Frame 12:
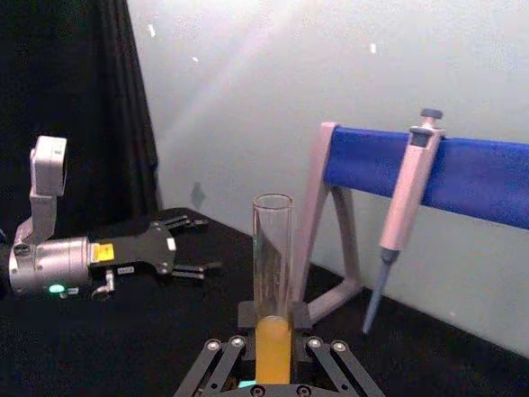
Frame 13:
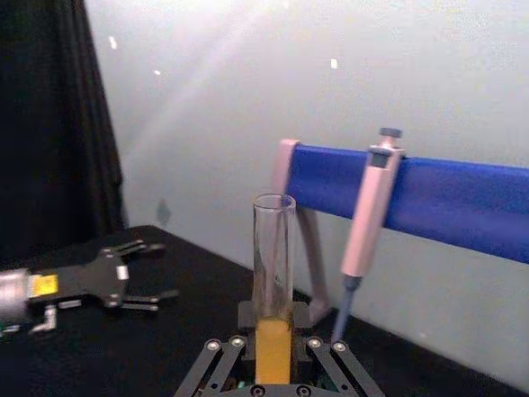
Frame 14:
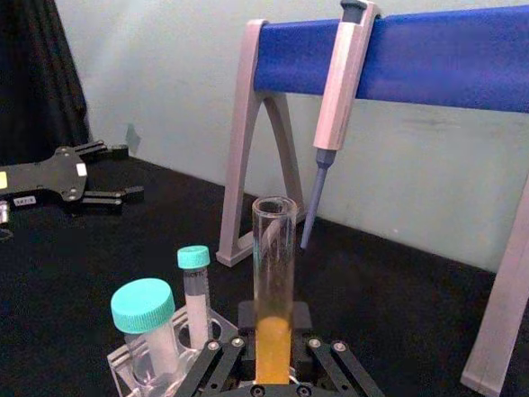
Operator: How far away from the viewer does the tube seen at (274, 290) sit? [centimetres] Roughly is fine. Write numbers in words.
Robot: Fourteen centimetres
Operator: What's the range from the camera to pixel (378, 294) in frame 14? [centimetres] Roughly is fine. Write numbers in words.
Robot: Thirty-eight centimetres
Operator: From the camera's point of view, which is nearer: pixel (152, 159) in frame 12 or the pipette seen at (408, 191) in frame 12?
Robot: The pipette seen at (408, 191) in frame 12
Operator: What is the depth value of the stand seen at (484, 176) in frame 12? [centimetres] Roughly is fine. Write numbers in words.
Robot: Thirty-one centimetres
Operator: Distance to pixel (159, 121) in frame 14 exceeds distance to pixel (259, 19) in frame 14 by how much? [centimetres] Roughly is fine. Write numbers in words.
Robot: Thirty-six centimetres
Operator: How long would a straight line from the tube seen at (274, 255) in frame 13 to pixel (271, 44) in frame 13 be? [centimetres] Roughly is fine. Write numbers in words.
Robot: Forty-seven centimetres
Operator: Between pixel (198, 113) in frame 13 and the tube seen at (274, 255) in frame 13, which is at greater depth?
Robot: Pixel (198, 113) in frame 13
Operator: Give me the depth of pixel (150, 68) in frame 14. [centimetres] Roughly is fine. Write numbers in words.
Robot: Sixty-nine centimetres
